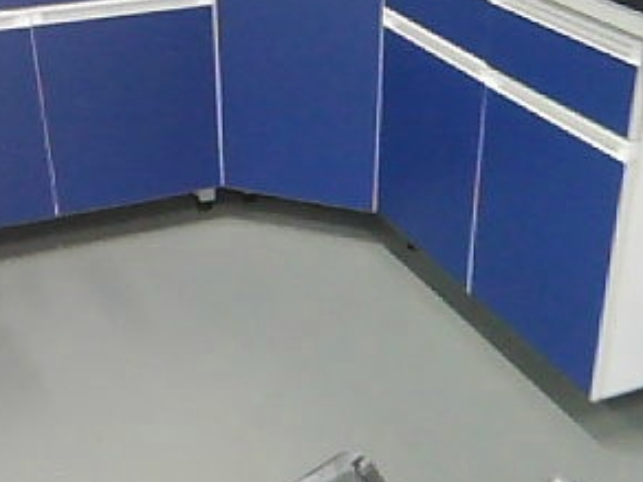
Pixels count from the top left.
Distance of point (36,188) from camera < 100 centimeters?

no

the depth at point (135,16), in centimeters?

about 231.9 centimeters

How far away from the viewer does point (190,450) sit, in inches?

about 71.6 inches

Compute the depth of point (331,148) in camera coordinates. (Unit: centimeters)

about 242.9 centimeters

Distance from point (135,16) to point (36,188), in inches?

about 16.8 inches

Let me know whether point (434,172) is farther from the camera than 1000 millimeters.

yes

